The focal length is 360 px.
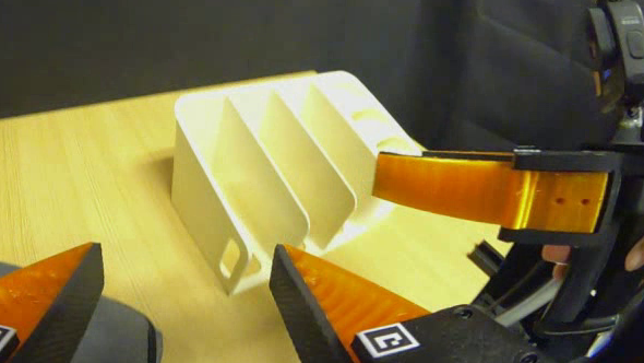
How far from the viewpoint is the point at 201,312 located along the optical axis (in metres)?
0.42

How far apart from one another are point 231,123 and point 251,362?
37.2cm

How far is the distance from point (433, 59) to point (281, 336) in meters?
1.09

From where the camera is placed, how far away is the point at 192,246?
486 mm

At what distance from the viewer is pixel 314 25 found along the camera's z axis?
0.87 metres

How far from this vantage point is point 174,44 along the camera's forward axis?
0.62 m

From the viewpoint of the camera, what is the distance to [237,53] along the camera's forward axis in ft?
2.48

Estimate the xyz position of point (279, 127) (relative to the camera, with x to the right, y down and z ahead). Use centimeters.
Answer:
(-6.4, -9.4, 53.1)

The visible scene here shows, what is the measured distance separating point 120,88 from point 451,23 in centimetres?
106.2

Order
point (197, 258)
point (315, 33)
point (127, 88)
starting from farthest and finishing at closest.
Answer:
point (315, 33) > point (127, 88) > point (197, 258)

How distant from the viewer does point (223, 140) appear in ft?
1.64

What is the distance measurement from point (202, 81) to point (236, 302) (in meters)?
0.58

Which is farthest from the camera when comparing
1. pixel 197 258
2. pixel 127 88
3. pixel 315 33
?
pixel 315 33

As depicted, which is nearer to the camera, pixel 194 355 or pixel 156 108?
pixel 194 355

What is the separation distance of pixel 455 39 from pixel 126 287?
1.19 m

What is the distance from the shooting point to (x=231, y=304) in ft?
1.45

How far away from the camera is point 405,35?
48.32 inches

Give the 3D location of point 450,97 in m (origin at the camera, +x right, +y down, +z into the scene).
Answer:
(0.470, -0.290, 1.150)

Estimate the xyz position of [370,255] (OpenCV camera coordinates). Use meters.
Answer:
(0.089, 0.140, 0.581)

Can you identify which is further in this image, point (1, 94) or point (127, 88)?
point (127, 88)

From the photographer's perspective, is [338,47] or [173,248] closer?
[173,248]

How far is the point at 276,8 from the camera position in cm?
72.7

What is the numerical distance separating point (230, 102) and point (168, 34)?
298 millimetres
